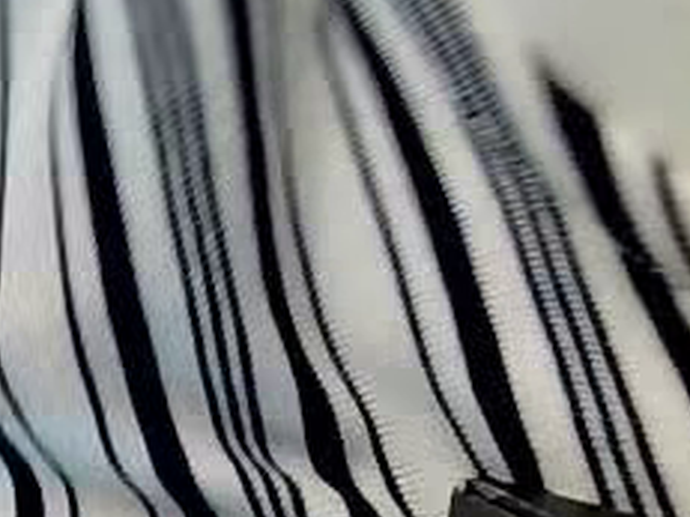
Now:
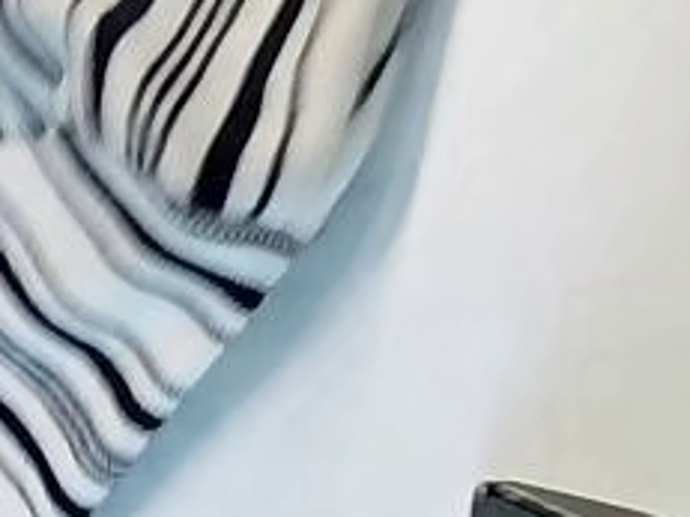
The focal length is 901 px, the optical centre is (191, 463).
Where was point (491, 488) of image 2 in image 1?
on the gripper
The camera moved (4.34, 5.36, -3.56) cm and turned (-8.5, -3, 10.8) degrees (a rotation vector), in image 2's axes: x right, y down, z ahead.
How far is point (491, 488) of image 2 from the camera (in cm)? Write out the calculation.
Match in image 1: it moves with the camera, so can't triangulate
Estimated depth ≈ 9.2 cm
